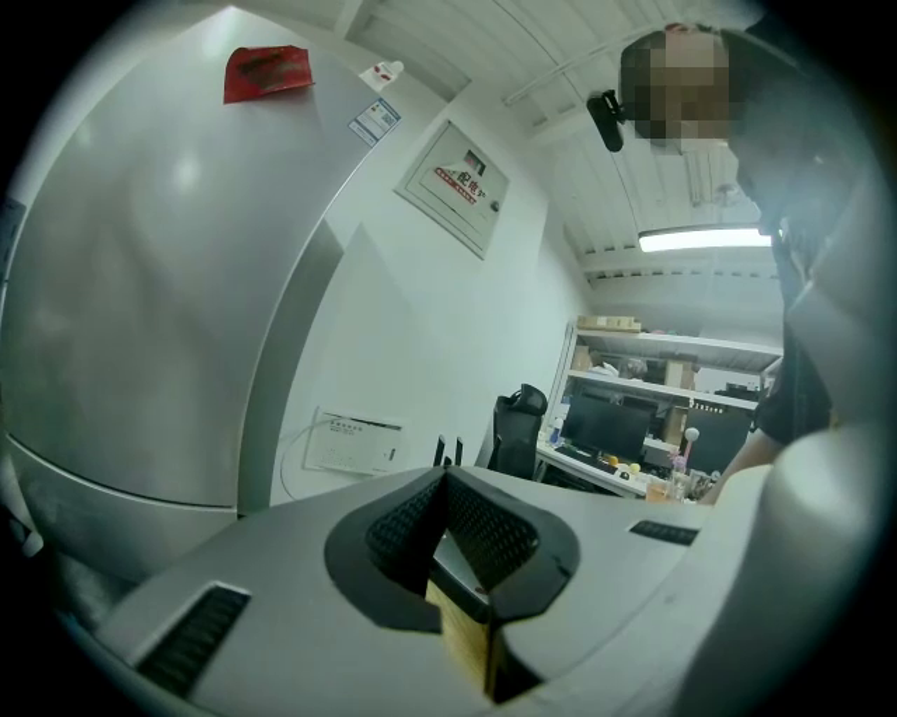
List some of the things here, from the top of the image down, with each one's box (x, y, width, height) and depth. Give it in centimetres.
grey electrical panel box: [395, 122, 112, 136], 74.7 cm
cardboard box: [577, 315, 65, 17], 172.6 cm
cardboard box: [570, 346, 23, 25], 187.5 cm
black office chair: [488, 384, 60, 95], 120.8 cm
black computer monitor: [562, 396, 88, 63], 141.8 cm
white desk: [537, 441, 109, 58], 130.0 cm

